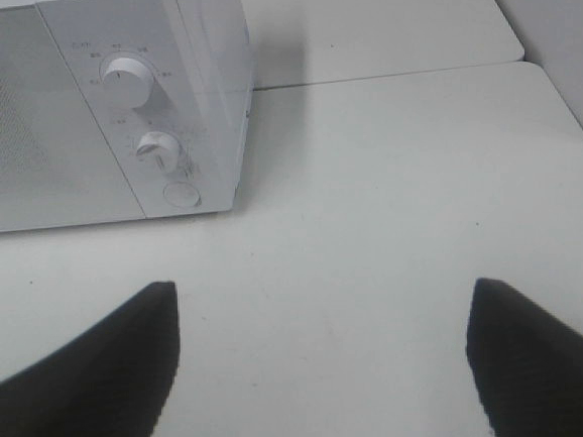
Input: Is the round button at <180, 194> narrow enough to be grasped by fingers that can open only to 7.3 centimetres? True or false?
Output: True.
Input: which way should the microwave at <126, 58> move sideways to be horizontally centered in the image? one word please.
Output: Right.
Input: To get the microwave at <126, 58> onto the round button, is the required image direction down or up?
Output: Down.
